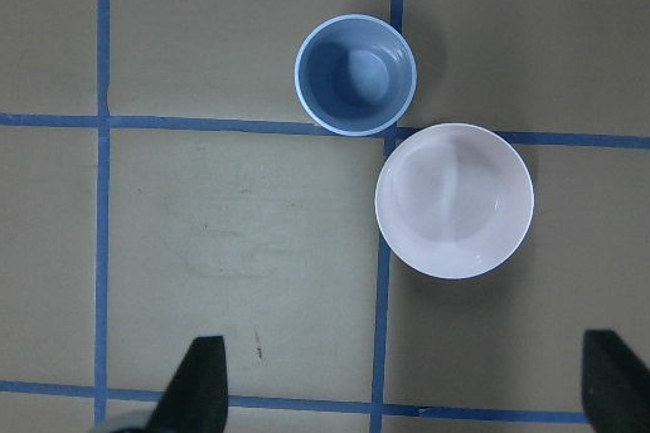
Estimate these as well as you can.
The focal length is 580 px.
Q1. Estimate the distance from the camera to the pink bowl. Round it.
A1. About 48 centimetres

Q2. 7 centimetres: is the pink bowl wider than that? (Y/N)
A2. Y

